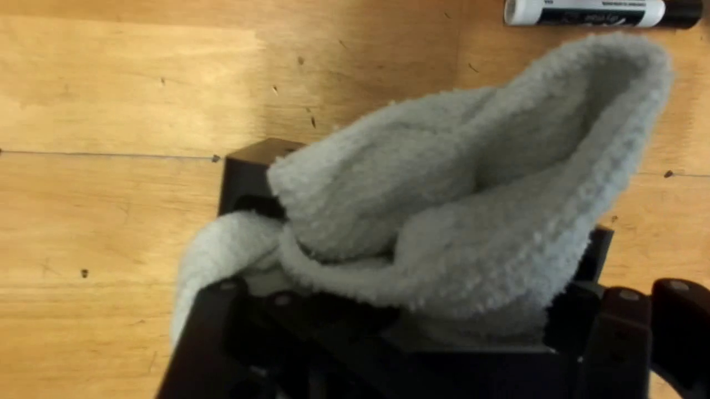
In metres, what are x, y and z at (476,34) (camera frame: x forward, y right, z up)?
(0.251, 0.074, 0.104)

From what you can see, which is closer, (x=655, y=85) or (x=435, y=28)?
(x=655, y=85)

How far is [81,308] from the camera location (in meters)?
0.266

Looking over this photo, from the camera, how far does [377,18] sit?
245 mm

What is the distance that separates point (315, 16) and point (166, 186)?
0.455ft

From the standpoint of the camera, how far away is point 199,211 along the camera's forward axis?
0.851 feet

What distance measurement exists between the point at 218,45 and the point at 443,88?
139mm

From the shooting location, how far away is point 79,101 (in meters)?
0.241

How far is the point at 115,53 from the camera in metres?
0.237

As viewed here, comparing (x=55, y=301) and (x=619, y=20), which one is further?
(x=55, y=301)

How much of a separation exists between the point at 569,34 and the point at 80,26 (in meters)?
0.293

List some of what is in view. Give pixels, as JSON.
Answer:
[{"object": "box", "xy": [239, 178]}, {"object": "towel", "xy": [488, 161]}]

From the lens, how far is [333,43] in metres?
0.245

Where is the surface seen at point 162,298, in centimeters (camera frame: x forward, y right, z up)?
(26.9, -12.8, -6.4)

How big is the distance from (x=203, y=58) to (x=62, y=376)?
0.232 meters

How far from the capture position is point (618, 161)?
92 mm

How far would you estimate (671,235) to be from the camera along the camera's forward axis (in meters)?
0.291
